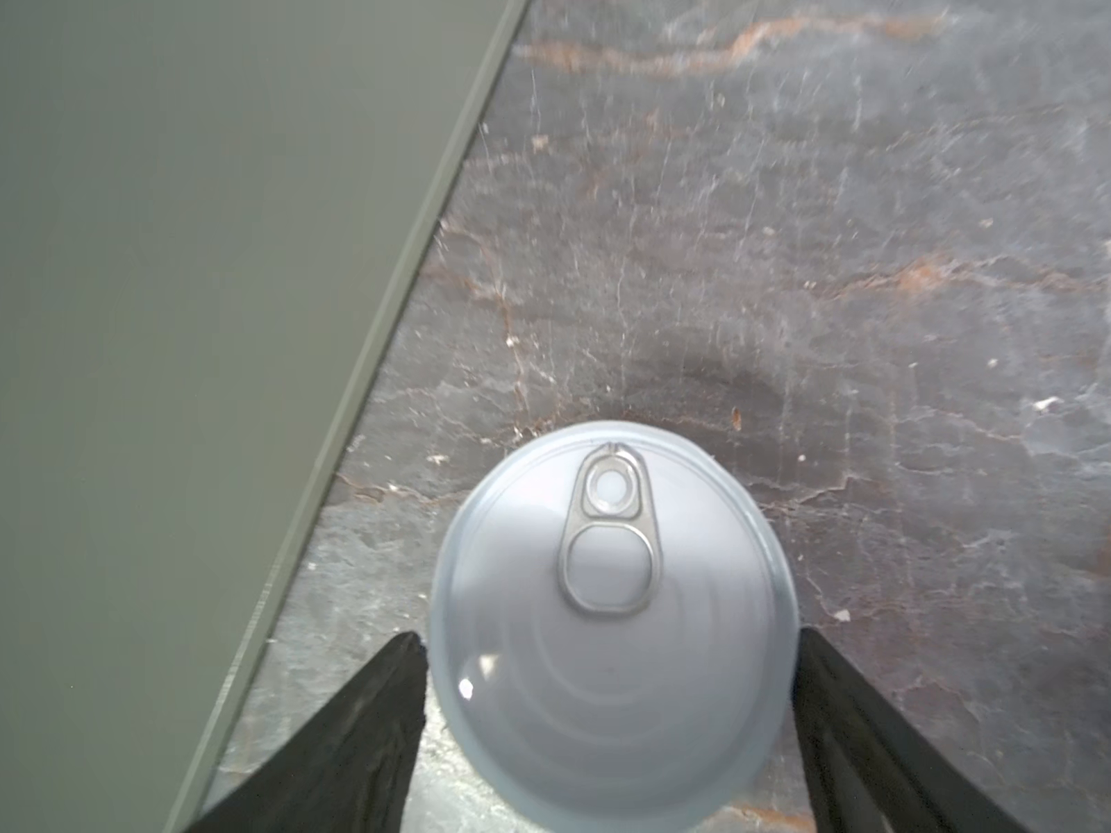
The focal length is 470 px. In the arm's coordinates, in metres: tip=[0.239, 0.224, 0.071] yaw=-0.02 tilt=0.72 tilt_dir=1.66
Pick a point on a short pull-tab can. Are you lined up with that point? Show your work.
Short pull-tab can: at (612, 575)
Where the gripper would land if lowered vertically: (602, 664)
Gap right in the image ≈ 0.002 m
Gap up in the image ≈ 0.016 m
Image right, in the arm's axes = (cos(yaw), sin(yaw)) = (cos(-0.02), sin(-0.02)) = (1.000, -0.020)
Image up, in the arm's axes = (-sin(yaw), cos(yaw)) = (0.020, 1.000)
Move = gap right · image right + gap up · image up = 0.002 · (1.000, -0.020) + 0.016 · (0.020, 1.000) = (0.002, 0.016) m
Goal = tip + move = (0.239, 0.224) + (0.002, 0.016) = (0.241, 0.240) m
Length of the move = √(0.002² + 0.016²) = 0.016 m
Lined up (within 0.02 m)? 0.016 < 0.02, so yes
